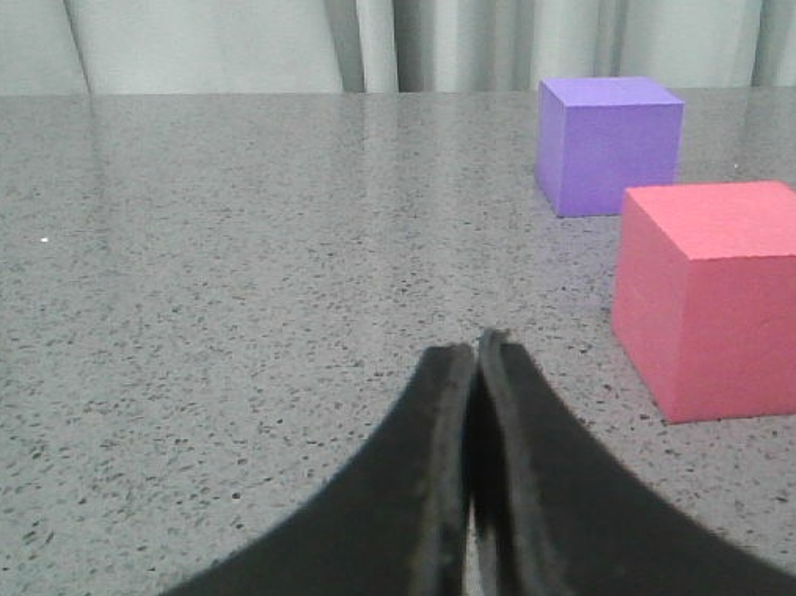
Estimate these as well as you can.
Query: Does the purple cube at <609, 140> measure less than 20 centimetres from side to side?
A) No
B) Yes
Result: B
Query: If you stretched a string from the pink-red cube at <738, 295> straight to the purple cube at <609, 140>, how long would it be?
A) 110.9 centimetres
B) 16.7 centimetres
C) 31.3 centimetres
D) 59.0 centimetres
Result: B
